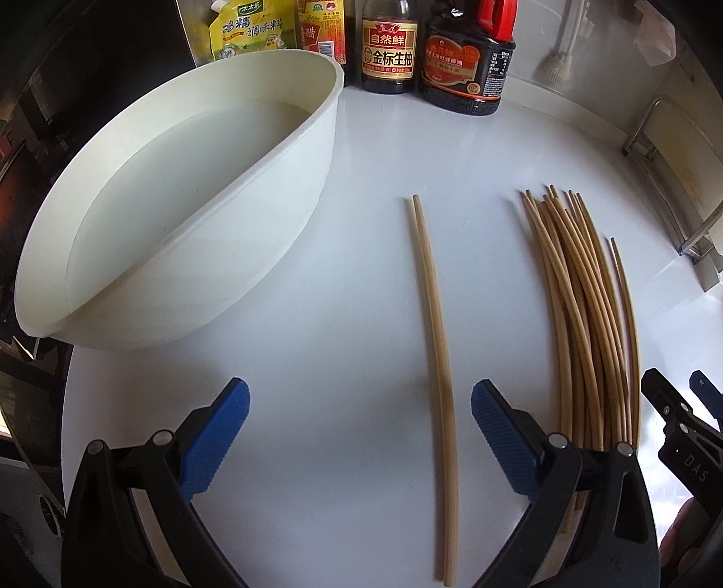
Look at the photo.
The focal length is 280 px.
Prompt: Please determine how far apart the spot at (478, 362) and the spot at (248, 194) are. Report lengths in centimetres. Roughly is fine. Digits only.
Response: 13

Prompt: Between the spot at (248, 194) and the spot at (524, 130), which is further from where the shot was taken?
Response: spot at (524, 130)

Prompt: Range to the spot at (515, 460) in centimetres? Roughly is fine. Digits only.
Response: 7

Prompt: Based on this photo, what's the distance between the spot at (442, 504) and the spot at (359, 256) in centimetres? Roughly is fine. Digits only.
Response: 14

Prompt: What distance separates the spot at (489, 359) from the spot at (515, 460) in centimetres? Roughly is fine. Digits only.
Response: 7

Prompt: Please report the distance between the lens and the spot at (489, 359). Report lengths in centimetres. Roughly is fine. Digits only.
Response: 14

